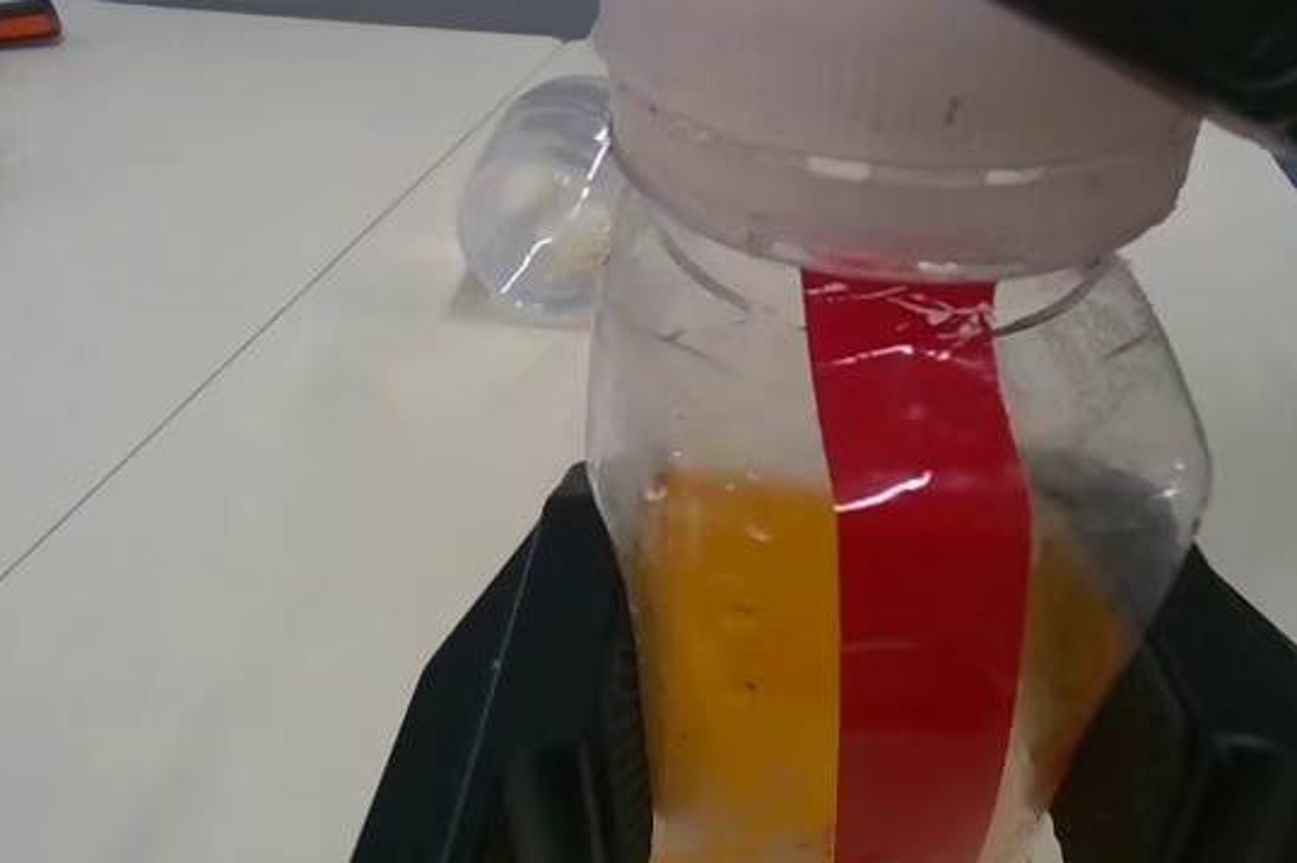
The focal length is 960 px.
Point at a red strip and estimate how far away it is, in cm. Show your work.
Position in the image: (929, 488)
Endpoints: (842, 616), (1023, 611)
Size in the image = √((1023 − 842)² + (616 − 611)²) = 181 px
Actual size ≈ 1.1 cm
Distance from the camera = focal length × actual size / size in the image = 960 × 1.1 / 181 = 5.8 cm
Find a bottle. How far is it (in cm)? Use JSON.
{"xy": [898, 451], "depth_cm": 5.6}
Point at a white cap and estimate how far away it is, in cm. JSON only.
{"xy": [902, 102], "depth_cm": 5.3}
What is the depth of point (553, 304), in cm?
31.7
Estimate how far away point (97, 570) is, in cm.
23.0
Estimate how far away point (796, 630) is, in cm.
5.9
